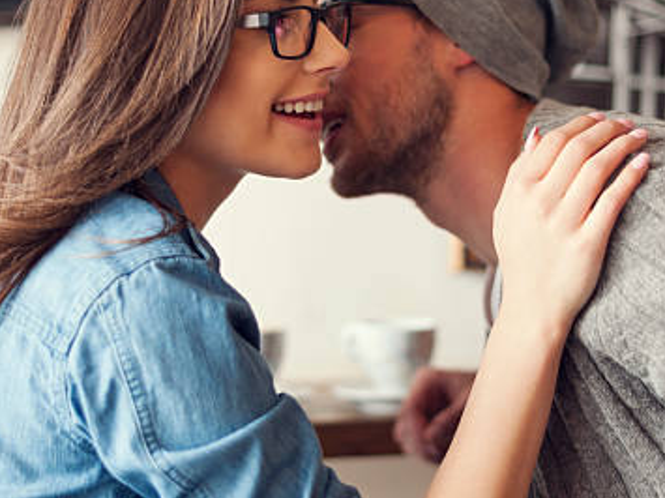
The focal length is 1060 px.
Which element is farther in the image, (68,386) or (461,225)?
(461,225)

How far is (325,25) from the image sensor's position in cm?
111

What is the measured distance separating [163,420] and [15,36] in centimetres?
114

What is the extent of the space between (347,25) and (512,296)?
481mm

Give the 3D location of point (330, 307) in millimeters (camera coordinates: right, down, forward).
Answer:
(-3, 104, 1876)

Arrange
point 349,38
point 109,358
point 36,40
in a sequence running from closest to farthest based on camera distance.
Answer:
point 109,358
point 36,40
point 349,38

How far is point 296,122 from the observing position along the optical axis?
105cm

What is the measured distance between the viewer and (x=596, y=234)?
2.80ft

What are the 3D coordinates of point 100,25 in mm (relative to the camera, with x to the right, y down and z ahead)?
(-203, -196, 934)

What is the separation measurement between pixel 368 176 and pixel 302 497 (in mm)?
586

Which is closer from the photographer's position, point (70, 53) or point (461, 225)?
point (70, 53)

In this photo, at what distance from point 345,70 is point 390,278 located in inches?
26.2

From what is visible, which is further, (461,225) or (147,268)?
(461,225)

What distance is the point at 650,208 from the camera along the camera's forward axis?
33.4 inches

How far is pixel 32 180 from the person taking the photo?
0.94m

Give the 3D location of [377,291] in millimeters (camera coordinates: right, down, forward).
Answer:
(80, 75, 1889)

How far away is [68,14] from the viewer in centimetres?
96

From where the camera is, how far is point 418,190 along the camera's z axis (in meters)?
1.35

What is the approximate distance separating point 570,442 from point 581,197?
10.5 inches

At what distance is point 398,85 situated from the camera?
1.29m

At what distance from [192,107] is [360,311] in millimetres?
984

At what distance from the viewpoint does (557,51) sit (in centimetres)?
137

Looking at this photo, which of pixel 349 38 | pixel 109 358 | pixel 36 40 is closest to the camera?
pixel 109 358
